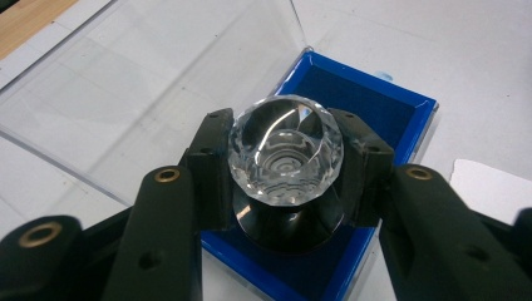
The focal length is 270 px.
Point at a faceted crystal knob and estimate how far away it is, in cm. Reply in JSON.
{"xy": [285, 136], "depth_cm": 10.0}
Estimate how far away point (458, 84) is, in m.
0.173
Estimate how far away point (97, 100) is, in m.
0.193
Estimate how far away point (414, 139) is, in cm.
14.3
